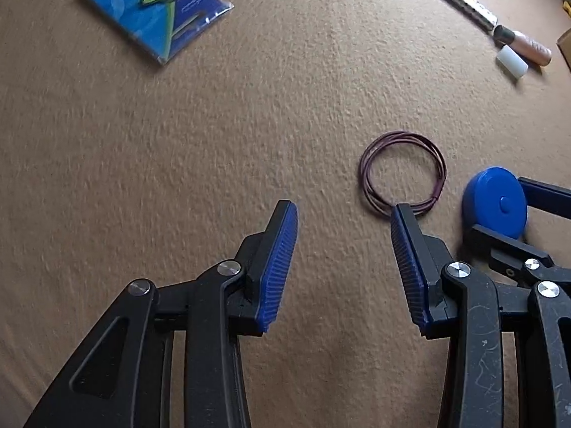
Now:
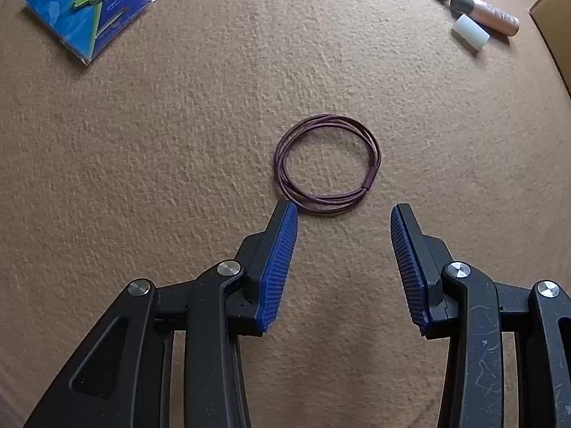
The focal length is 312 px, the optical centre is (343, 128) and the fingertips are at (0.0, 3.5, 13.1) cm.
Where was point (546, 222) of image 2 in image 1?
out of view
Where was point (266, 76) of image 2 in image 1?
[347, 93]
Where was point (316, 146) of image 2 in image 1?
[393, 159]
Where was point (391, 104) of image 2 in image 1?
[451, 125]
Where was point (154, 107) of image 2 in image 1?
[240, 114]
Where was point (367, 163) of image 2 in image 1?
[435, 176]
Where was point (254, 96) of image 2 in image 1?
[338, 111]
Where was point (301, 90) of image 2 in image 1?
[379, 108]
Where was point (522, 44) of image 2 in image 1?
[552, 73]
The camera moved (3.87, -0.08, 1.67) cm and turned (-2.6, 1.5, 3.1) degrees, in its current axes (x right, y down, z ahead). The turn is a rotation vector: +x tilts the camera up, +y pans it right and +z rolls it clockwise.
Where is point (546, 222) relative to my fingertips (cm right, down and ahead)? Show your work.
Match in image 1: out of view, so can't triangulate
Estimated depth ≈ 19.0 cm
Right of the camera ≈ 15.3 cm
Down from the camera ≈ 7.1 cm
Offset = (right, down, depth) − fingertips = (15.3, 7.1, 19.0) − (0.0, 3.5, 13.1) = (15.3, 3.6, 5.9) cm
Between the fingers? no
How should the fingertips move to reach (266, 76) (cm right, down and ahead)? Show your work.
Match in image 1: (347, 93)
Lens distortion: small
Without the rotation = (347, 93) rotated by (2.6, -1.5, -3.1) degrees = (337, 79)
Disparity in x = 337 − 266 = 71 px
Pixels from centre = 337 − 343 = -6 px
Depth = (focal length × move right − pixels from centre × move ahead) / disparity = (312 × 3.87 − (-6) × 1.67) / 71 = (1207.44 − (-10.02)) / 71 = 1217.46 / 71 = 17.1 cm
Right of the camera = (x − centre x) × depth / focal length = (266 − 343) × 17.1 / 312 = -4.2 cm
Down from the camera = (y − centre y) × depth / focal length = (76 − 128) × 17.1 / 312 = -2.9 cm
Offset = (right, down, depth) − fingertips = (-4.2, -2.9, 17.1) − (0.0, 3.5, 13.1) = (-4.2, -6.4, 4.0) cm
Between the fingers? no
